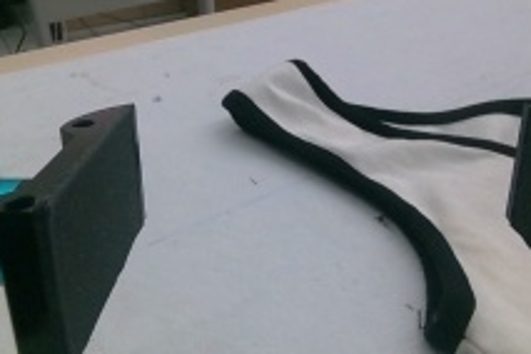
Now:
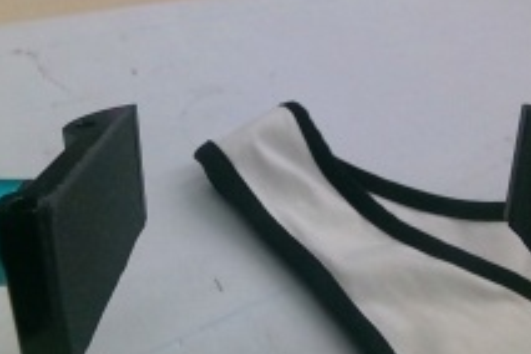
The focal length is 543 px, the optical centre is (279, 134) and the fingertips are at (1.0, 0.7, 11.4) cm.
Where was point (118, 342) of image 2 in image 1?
[179, 218]
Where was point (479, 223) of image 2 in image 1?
[460, 122]
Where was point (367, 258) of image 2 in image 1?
[369, 146]
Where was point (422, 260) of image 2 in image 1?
[414, 142]
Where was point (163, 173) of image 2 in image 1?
[197, 126]
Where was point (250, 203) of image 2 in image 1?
[269, 126]
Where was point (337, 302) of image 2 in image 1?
[349, 177]
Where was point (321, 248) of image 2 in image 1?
[331, 144]
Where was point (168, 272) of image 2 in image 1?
[212, 178]
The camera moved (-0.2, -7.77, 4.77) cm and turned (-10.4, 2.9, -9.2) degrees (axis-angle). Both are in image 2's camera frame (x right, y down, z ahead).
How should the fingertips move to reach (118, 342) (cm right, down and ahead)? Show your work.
Match in image 1: (179, 218)
Lens distortion: small
Without the rotation = (179, 218) rotated by (10.4, -2.9, 9.2) degrees = (147, 100)
Parallax in y = 100 - 342 = -242 px
Pixels from centre = 100 - 134 = -34 px
Depth = (focal length × move down - pixels from centre × move ahead) / parallax = (543 × (-7.77) - (-34) × 4.77) / (-242) = (-4219.11 - (-162.18)) / (-242) = -4056.93 / (-242) = 16.8 cm
Right of the camera = (x - centre x) × depth / focal length = (118 - 279) × 16.8 / 543 = -5.0 cm
Down from the camera = (y - centre y) × depth / focal length = (342 - 134) × 16.8 / 543 = 6.4 cm
Offset = (right, down, depth) - fingertips = (-5.0, 6.4, 16.8) - (1.0, 0.7, 11.4) = (-6.0, 5.7, 5.4) cm
Between the fingers? no
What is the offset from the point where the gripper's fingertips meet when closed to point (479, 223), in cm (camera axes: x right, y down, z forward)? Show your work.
Match in image 1: (460, 122)
Lens distortion: small
Without the rotation = (460, 122) rotated by (10.4, -2.9, 9.2) degrees = (440, 51)
Parallax in y = 51 - 223 = -172 px
Pixels from centre = 51 - 134 = -83 px
Depth = (focal length × move down - pixels from centre × move ahead) / parallax = (543 × (-7.77) - (-83) × 4.77) / (-172) = (-4219.11 - (-395.91)) / (-172) = -3823.2 / (-172) = 22.2 cm
Right of the camera = (x - centre x) × depth / focal length = (479 - 279) × 22.2 / 543 = 8.2 cm
Down from the camera = (y - centre y) × depth / focal length = (223 - 134) × 22.2 / 543 = 3.6 cm
Offset = (right, down, depth) - fingertips = (8.2, 3.6, 22.2) - (1.0, 0.7, 11.4) = (7.2, 2.9, 10.8) cm
Between the fingers? no
